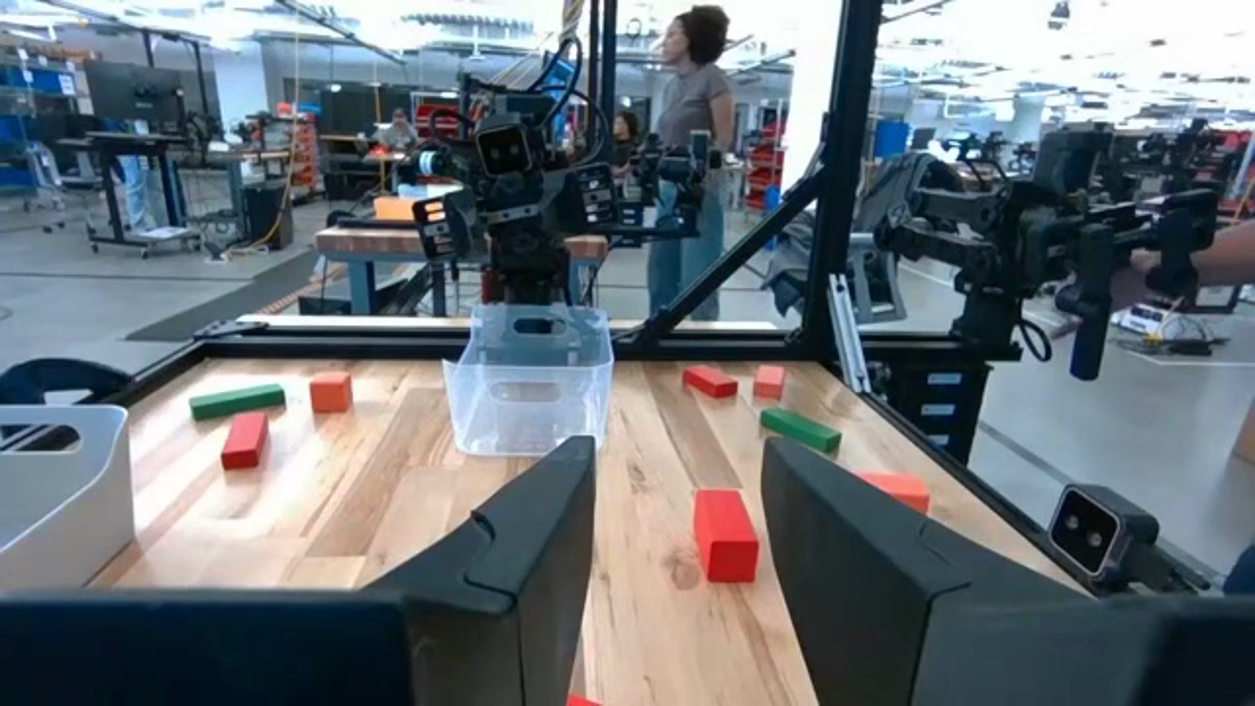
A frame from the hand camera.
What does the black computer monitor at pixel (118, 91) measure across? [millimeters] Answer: Maybe 350 millimeters.
